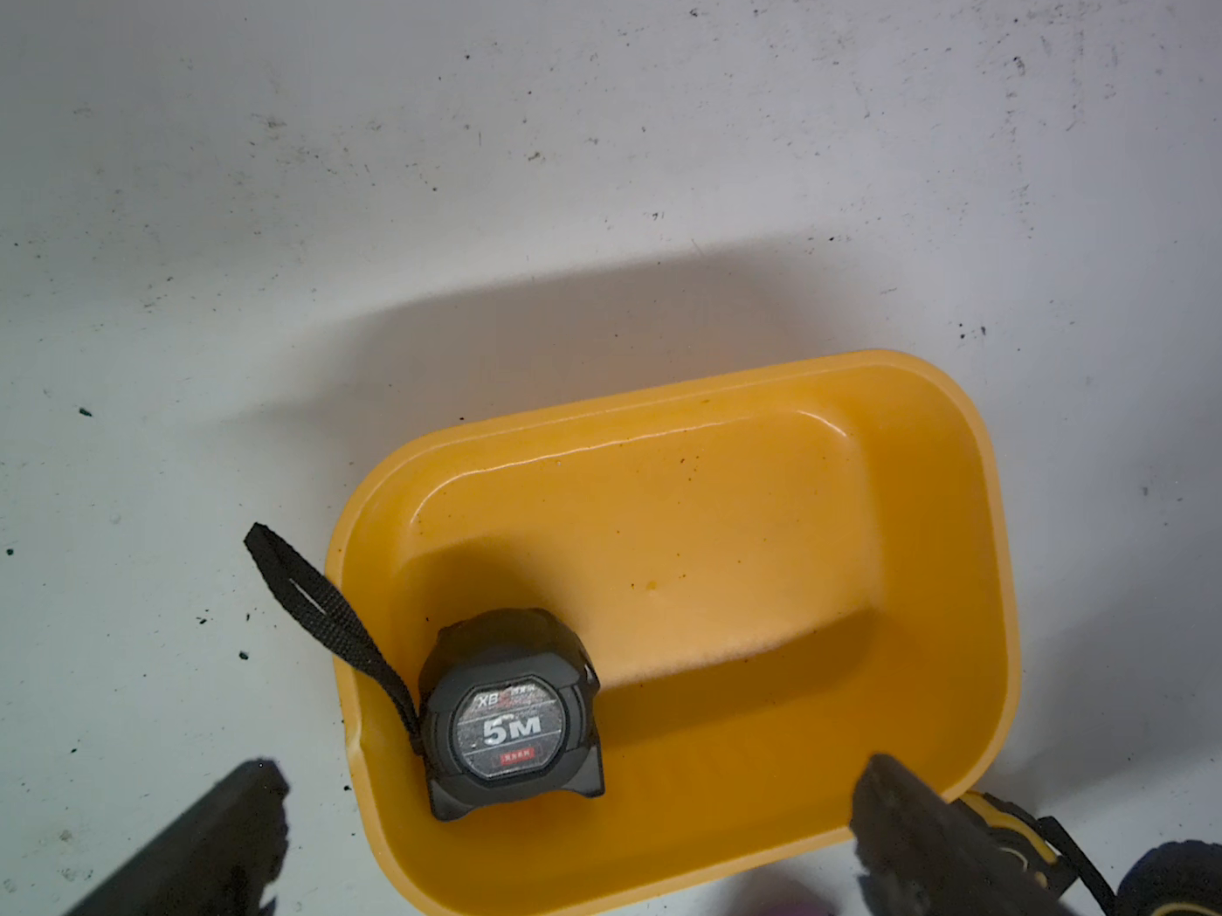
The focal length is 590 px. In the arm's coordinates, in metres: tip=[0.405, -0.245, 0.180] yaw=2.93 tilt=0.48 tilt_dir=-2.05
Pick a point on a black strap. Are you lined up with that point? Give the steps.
Black strap: at (303, 588)
Going straight down, the gripper lands at: (518, 574)
Offset right in the picture ≈ -0.071 m
Offset up in the picture ≈ 0.010 m, after correcting for the viewing angle (in raw pixels, the point is below the landing spot)
Picture right, in the arm's axes = (cos(yaw), sin(yaw)) = (cos(2.93), sin(2.93)) = (-0.978, 0.210)
Picture up, in the arm's axes = (-sin(yaw), cos(yaw)) = (-0.210, -0.978)
Move = offset right × picture right + offset up × picture up = -0.071 × (-0.978, 0.210) + 0.010 × (-0.210, -0.978) = (0.067, -0.025) m
Goal = tip + move = (0.405, -0.245) + (0.067, -0.025) = (0.472, -0.270) m
Length of the move = √(0.067² + (-0.025)²) = 0.072 m
Lined up (within 0.02 m)? 0.072 ≥ 0.02, so no
